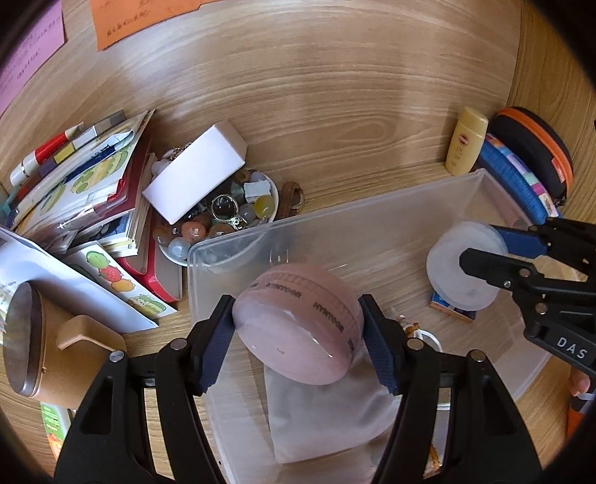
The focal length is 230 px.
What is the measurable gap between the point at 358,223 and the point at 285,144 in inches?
4.61

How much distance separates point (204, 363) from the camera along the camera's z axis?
6.8cm

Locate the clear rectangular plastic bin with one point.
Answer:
(373, 231)

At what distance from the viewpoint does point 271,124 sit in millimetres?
195

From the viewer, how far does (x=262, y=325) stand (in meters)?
0.089

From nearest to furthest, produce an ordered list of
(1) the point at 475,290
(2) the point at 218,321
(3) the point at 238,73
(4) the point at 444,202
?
(2) the point at 218,321
(1) the point at 475,290
(3) the point at 238,73
(4) the point at 444,202

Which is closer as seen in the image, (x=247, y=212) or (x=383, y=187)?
(x=247, y=212)

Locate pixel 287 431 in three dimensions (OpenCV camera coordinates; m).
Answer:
(-0.007, 0.122, 0.109)

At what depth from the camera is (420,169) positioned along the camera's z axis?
0.916ft

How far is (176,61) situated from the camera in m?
0.120

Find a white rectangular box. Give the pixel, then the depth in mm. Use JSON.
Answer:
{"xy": [194, 175], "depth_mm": 134}

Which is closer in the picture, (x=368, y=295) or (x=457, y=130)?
(x=368, y=295)

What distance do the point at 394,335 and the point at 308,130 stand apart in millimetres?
199

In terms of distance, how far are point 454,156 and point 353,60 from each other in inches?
7.77

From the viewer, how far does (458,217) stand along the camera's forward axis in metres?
0.201

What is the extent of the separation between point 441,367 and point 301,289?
0.064 metres

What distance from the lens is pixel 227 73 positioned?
145 mm

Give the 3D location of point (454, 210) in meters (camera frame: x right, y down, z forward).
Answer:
(0.156, -0.031, 0.189)

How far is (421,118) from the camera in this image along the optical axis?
0.227 metres

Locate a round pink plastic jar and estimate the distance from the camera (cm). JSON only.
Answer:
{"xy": [302, 328], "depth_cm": 7.9}

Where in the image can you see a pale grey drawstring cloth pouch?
(328, 413)
